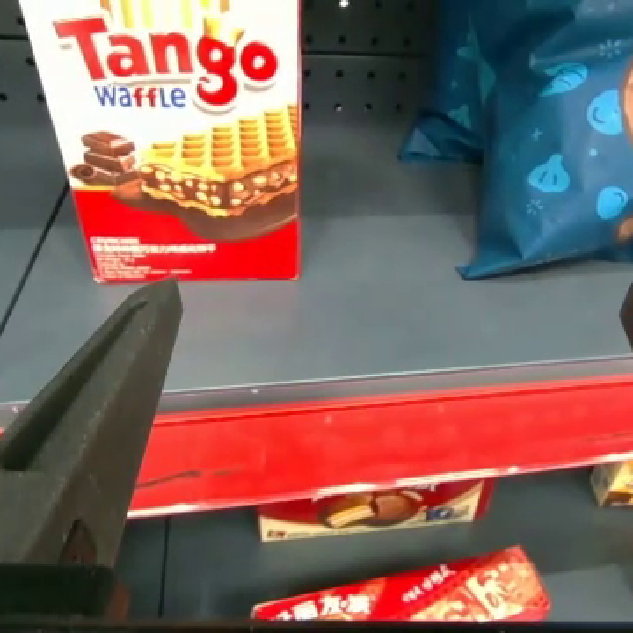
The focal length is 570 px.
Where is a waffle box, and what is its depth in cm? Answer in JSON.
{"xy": [169, 72], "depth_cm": 21.6}
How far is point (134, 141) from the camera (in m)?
0.230
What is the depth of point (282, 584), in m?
0.563
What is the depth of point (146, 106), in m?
0.222
